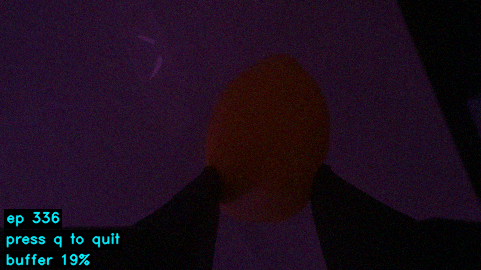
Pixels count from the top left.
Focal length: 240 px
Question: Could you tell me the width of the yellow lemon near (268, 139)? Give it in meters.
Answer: 0.052 metres

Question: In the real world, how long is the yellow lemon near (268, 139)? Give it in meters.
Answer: 0.075 metres

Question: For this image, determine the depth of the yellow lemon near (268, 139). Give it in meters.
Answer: 0.095 metres

